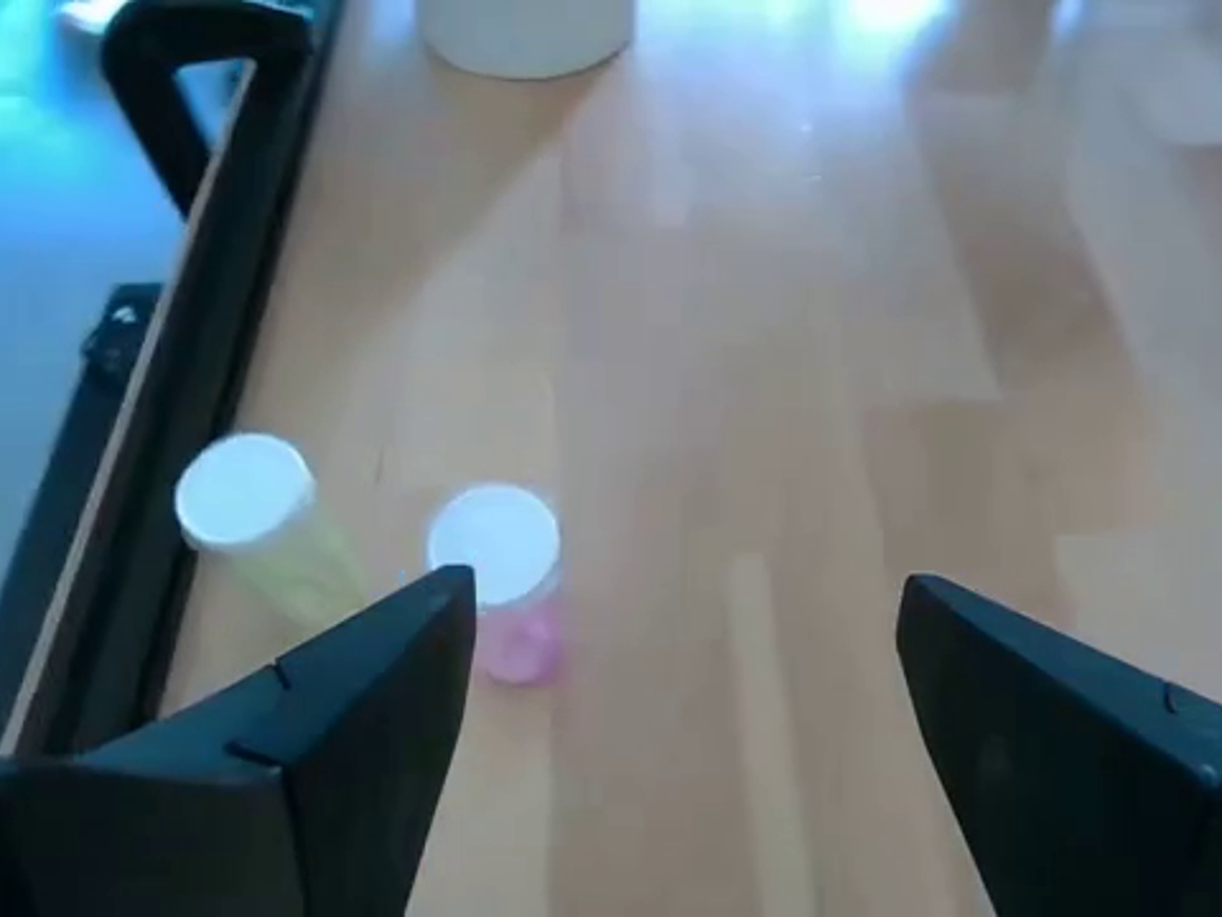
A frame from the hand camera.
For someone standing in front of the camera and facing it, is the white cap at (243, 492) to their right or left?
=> Right.
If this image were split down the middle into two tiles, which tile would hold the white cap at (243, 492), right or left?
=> Left.
